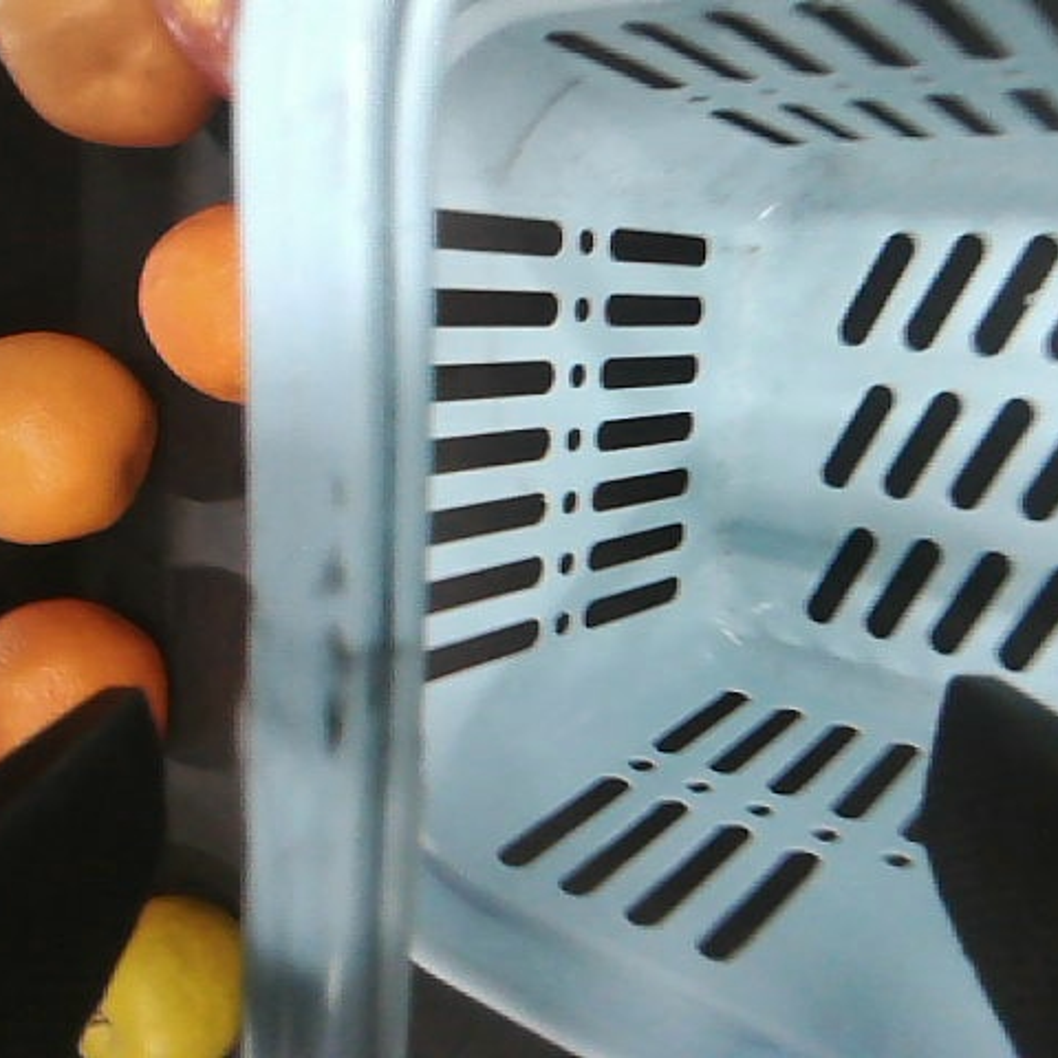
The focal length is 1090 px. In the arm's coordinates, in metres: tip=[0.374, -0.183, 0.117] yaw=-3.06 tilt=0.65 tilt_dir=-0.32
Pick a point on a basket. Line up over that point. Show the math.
Basket: pixel (847, 364)
Where the gripper would land: (553, 757)
Offset right in the picture ≈ -0.039 m, after correcting for the viewing angle (in raw pixels, the point is right of the landing spot)
Offset up in the picture ≈ 0.039 m
Picture right, in the arm's axes = (cos(yaw), sin(yaw)) = (cos(-3.06), sin(-3.06)) = (-0.997, -0.082)
Picture up, in the arm's axes = (-sin(yaw), cos(yaw)) = (0.082, -0.997)
Move = offset right × picture right + offset up × picture up = -0.039 × (-0.997, -0.082) + 0.039 × (0.082, -0.997) = (0.042, -0.036) m
Target = tip + move = (0.374, -0.183) + (0.042, -0.036) = (0.416, -0.219) m
Length of the move = √(0.042² + (-0.036)²) = 0.055 m
Lined up before moving (within 0.02 m)? 0.055 ≥ 0.02, so no
